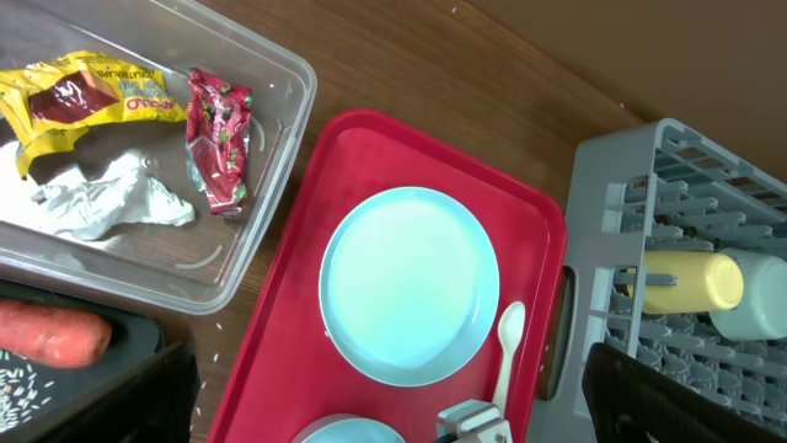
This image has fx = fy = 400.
Planning a pinch grasp on the red wrapper at 219,106: how wide is it? Roughly is fine. Spell it out.
Five centimetres.
Depth comparison between the pale blue plate at 408,272 and the red wrapper at 219,106: which is farther?
The pale blue plate.
Could you tell me how far apart the white tissue wad at 127,197 and the white spoon at 512,320 really are? Roughly is fine. Spell it out.
Thirty-seven centimetres.
Need to know how long the red wrapper at 219,106 is before moving on. Roughly is fine. Spell it out.
Eleven centimetres.
Depth-wise, the yellow wrapper at 83,90 or the white spoon at 512,320: which comes first?
The yellow wrapper.
